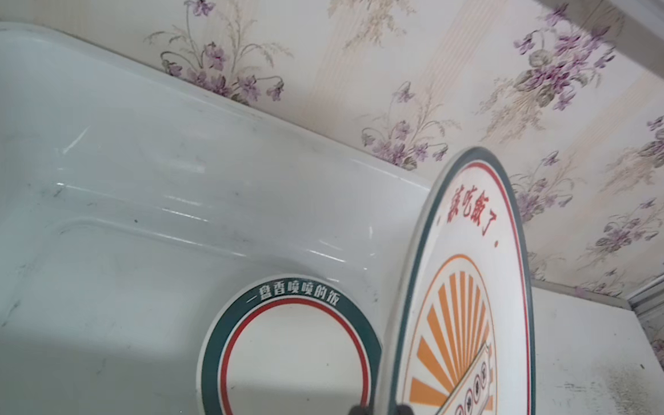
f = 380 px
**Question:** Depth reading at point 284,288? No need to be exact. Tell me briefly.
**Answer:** I'd say 406 mm.

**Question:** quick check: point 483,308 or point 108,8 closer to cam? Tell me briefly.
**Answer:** Point 483,308 sits closer.

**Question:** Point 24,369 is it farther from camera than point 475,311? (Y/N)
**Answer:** Y

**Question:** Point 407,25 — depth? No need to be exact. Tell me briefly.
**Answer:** Its depth is about 371 mm.

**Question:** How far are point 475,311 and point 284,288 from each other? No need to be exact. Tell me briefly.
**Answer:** Estimated: 267 mm.

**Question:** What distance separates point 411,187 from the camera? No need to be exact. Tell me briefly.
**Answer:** 406 mm, roughly.

